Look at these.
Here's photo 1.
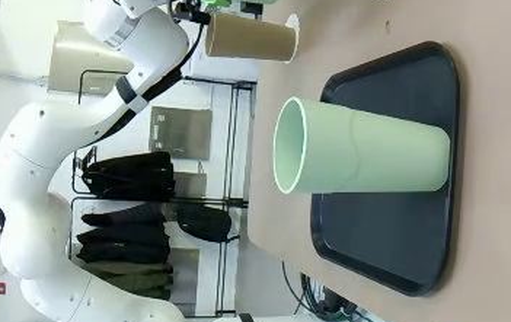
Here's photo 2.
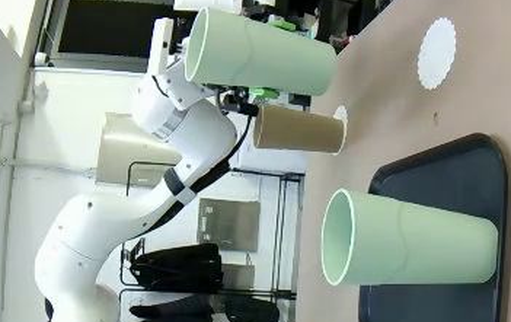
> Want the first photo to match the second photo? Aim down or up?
up
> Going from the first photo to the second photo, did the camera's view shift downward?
no
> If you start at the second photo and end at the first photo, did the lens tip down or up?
down
